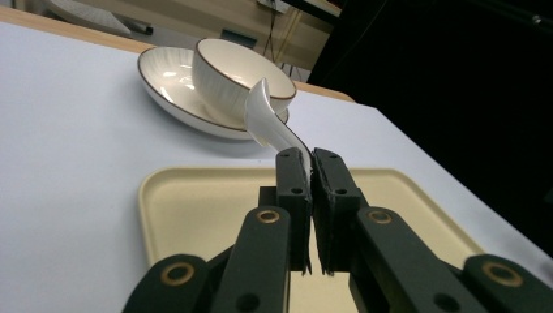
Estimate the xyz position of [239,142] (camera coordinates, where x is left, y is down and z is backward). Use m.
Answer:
(0.042, -0.016, -0.316)

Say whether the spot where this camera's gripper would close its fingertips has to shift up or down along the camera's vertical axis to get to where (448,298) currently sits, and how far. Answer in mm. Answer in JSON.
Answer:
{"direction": "down", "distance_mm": 17}

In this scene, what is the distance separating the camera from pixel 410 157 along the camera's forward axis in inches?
20.87

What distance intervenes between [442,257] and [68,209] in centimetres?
35.2

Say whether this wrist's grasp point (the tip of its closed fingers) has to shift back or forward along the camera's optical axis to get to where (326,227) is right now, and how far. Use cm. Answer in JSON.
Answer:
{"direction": "back", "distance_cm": 3.1}

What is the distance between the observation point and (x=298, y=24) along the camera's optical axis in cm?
152.9

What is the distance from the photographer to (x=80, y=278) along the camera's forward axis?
0.488 feet

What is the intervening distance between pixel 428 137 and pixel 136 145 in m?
1.007

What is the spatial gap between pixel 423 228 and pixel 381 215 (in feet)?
1.042

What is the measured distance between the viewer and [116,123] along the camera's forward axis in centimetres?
25.2

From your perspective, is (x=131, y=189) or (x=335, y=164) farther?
(x=131, y=189)

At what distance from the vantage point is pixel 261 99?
16.0 cm

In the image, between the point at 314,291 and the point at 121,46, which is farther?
the point at 121,46

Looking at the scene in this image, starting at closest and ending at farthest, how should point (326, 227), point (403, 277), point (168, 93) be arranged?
point (403, 277) < point (326, 227) < point (168, 93)

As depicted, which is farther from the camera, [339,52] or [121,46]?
[339,52]

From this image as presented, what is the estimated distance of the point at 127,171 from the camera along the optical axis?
216mm

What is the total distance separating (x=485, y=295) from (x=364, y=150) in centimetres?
42.1

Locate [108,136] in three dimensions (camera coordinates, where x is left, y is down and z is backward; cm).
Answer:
(14.0, -1.7, -23.5)

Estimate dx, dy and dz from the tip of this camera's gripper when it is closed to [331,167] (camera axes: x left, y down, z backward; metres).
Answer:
(-0.009, -0.004, 0.018)

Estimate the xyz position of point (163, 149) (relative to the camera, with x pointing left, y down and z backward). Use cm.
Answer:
(10.1, -0.7, -25.3)

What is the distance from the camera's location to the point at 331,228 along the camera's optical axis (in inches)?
3.15

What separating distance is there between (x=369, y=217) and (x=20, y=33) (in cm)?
39.1

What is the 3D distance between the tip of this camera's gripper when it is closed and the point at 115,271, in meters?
0.124

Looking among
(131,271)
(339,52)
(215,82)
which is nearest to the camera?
(131,271)

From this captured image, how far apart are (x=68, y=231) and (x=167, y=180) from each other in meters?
0.071

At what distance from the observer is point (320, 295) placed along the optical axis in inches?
8.06

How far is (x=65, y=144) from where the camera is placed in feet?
0.689
